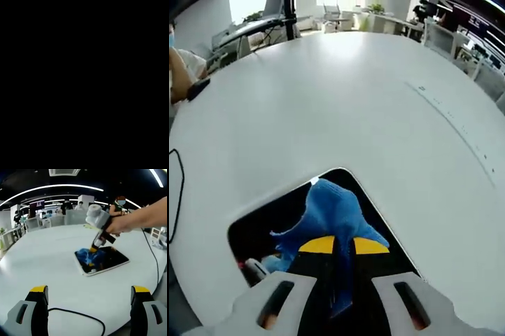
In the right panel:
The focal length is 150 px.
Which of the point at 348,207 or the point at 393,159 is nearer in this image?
the point at 348,207

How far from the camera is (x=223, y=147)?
0.173 meters

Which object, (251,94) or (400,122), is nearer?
(400,122)

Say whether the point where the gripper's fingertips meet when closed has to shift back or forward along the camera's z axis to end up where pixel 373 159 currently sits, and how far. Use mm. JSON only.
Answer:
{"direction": "forward", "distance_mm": 44}

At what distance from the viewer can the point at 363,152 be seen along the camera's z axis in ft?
0.572

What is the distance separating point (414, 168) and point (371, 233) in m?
0.102

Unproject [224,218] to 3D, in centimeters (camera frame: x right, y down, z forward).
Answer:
(-13.4, 6.0, 13.1)

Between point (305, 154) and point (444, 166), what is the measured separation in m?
0.191

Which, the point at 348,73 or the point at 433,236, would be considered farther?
the point at 348,73

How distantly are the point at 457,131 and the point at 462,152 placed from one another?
48mm

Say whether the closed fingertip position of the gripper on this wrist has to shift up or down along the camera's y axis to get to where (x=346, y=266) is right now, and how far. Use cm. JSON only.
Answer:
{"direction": "down", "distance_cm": 1.7}

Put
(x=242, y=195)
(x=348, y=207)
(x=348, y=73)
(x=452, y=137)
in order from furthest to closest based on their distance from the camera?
(x=348, y=73) → (x=452, y=137) → (x=242, y=195) → (x=348, y=207)

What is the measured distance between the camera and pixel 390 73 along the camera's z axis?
272 mm

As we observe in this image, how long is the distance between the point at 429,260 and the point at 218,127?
0.364 meters

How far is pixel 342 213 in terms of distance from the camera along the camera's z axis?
0.114 meters

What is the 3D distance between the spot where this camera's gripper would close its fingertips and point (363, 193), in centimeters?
4.2

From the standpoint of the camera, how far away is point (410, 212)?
144 mm

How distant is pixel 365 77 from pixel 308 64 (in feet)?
0.455

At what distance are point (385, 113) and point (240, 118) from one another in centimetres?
23.5

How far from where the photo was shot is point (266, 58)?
310mm

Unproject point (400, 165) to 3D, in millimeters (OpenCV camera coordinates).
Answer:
(77, -3, 169)

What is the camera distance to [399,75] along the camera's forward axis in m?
0.270

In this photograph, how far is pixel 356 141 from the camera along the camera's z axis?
0.181m

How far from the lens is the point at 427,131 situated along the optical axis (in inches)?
7.76

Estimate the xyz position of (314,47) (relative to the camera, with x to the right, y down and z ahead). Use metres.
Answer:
(-0.068, -0.364, 0.334)

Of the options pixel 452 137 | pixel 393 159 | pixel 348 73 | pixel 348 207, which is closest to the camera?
pixel 348 207

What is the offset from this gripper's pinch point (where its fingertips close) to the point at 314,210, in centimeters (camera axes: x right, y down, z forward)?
(-2.9, -2.3, -0.8)
